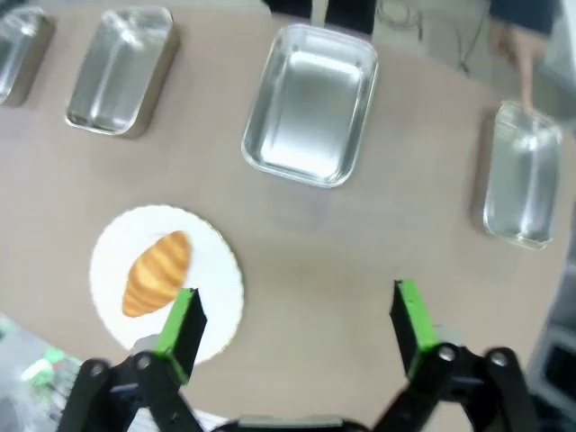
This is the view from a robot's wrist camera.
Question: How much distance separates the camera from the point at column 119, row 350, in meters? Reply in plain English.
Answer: The z-distance from the camera to the point at column 119, row 350 is 0.420 meters.

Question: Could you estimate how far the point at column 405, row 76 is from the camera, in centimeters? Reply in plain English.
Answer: The point at column 405, row 76 has a depth from the camera of 39.2 centimeters.

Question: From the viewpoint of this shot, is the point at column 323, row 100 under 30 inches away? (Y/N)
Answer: Y

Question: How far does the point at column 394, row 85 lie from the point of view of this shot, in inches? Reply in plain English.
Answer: The point at column 394, row 85 appears at a camera distance of 15.5 inches.

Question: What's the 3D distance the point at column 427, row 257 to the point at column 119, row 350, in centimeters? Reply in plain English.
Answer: Going straight from the point at column 427, row 257 to the point at column 119, row 350 covers 46.5 centimeters.

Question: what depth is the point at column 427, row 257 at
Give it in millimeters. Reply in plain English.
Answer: The depth of the point at column 427, row 257 is 400 millimeters.

